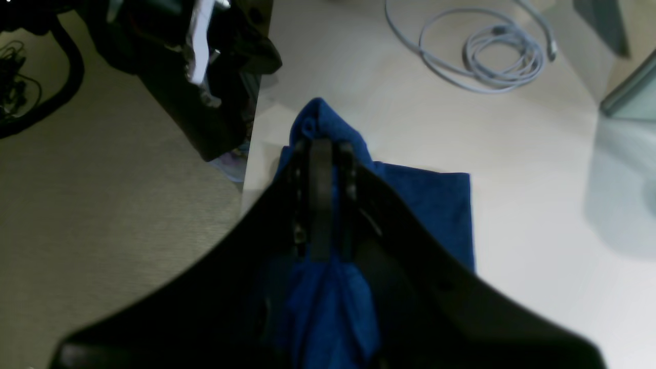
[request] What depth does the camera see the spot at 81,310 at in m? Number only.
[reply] 0.974
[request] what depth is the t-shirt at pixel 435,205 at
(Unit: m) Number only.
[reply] 0.293
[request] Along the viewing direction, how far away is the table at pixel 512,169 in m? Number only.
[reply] 0.308
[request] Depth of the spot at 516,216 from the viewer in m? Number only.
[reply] 0.289
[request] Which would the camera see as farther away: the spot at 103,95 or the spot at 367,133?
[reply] spot at 103,95
